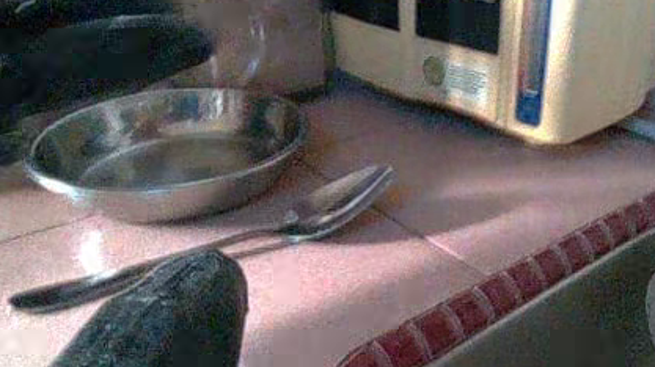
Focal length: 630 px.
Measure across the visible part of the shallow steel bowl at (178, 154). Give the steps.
Actual span ≈ 15.1 cm
Endpoints: (25, 160), (297, 151)
Span in pixels = √((297 - 25)² + (160 - 151)²) = 272 px
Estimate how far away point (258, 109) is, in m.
0.41
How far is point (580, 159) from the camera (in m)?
0.40
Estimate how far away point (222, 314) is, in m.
0.09
